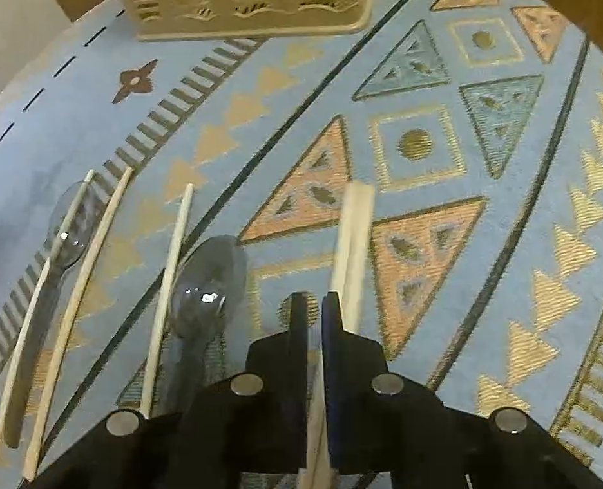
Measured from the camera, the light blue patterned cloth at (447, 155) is 189 millimeters away.
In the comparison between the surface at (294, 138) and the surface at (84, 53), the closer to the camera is the surface at (294, 138).
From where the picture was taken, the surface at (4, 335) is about 197 millimeters away.
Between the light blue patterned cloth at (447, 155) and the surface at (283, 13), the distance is 141 millimeters.
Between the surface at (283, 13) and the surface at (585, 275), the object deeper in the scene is the surface at (283, 13).
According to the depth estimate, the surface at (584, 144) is 176 millimeters from the camera.
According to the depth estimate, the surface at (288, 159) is 204 millimeters from the camera.
